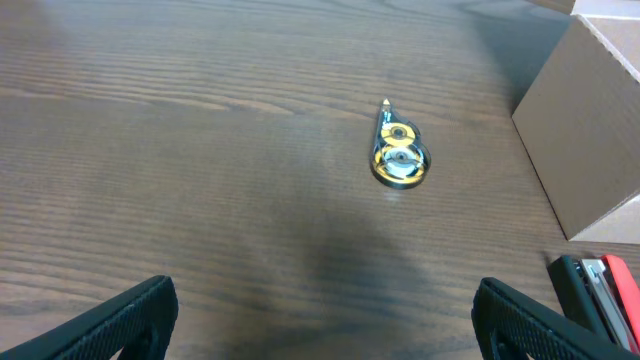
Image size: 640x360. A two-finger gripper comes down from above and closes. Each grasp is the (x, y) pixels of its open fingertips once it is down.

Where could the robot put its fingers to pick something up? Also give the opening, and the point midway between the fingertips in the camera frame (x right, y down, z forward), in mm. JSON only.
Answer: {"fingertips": [[362, 135], [437, 149]], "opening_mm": 65, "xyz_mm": [67, -33, 281]}

